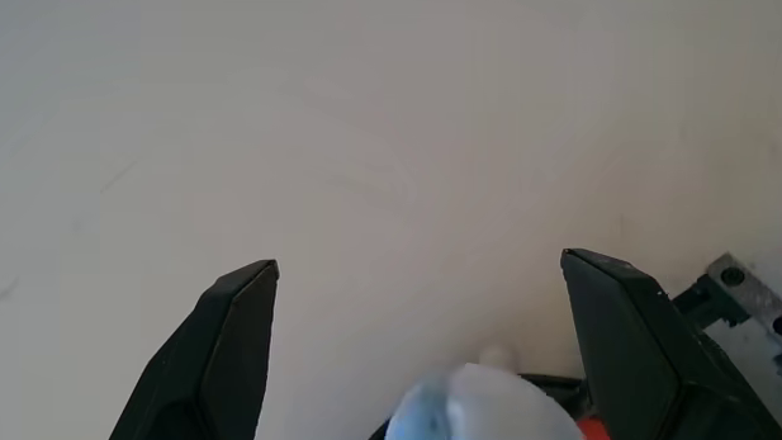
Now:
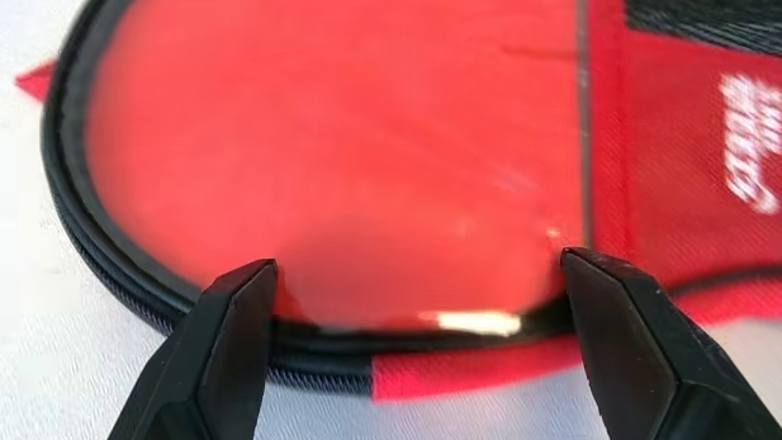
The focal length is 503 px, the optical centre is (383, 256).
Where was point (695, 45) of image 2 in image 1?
out of view
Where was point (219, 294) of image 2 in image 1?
on the gripper
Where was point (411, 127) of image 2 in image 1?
out of view
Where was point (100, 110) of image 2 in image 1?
out of view
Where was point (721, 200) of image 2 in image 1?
out of view
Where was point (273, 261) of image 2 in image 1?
moved
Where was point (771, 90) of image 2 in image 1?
out of view
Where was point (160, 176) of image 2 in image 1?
out of view
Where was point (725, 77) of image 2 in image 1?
out of view
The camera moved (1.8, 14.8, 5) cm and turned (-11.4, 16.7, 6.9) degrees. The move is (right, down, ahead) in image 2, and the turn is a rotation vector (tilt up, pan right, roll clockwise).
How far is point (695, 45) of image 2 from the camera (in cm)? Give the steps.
Match in image 1: out of view, so can't triangulate
Depth by eye ≈ 14.7 cm
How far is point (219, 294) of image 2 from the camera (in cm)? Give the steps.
Match in image 1: it moves with the camera, so can't triangulate
Depth by eye ≈ 9.8 cm
